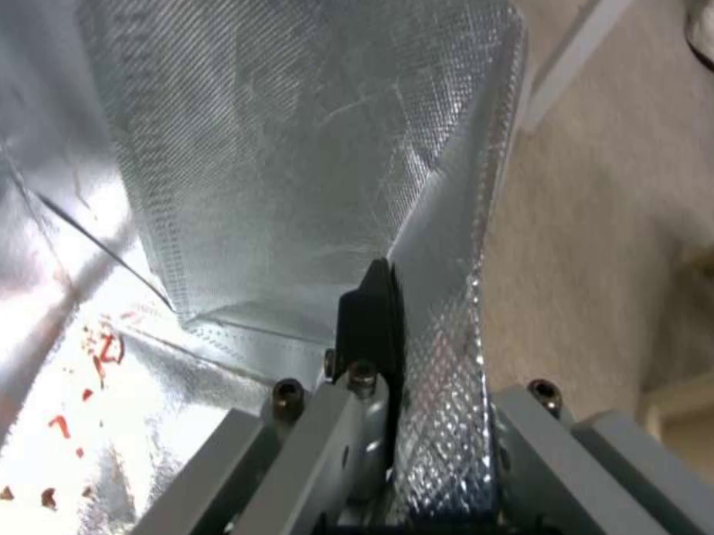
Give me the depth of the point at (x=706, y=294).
60 cm
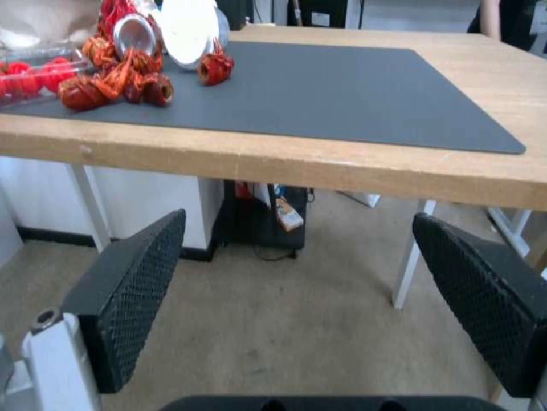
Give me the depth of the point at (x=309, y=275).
118 cm
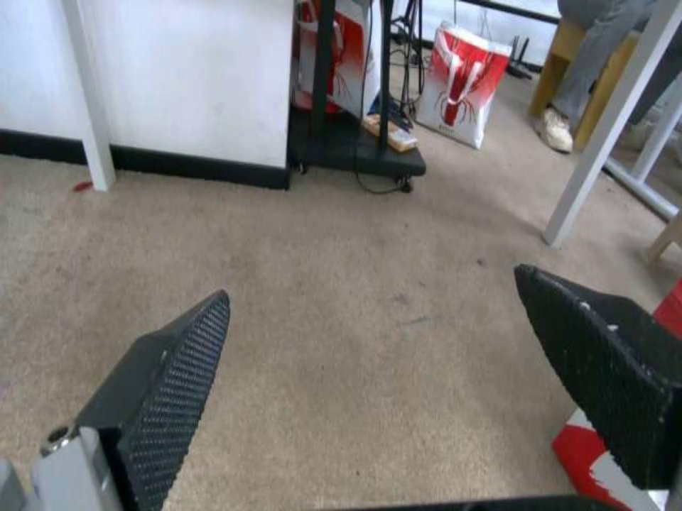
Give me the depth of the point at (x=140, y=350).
9 cm
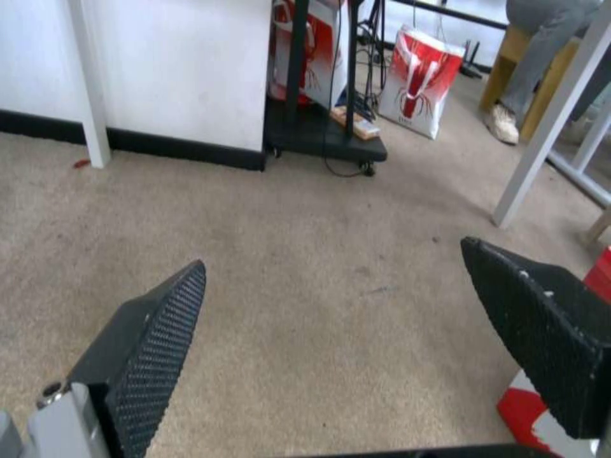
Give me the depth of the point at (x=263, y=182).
92 cm
